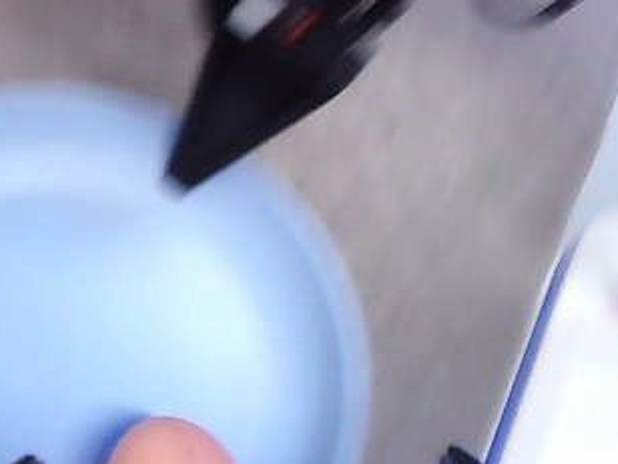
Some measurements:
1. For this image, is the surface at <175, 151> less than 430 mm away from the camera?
yes
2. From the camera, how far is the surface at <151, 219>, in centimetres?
approximately 36.3 cm
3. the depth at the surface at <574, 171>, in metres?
approximately 0.505 m
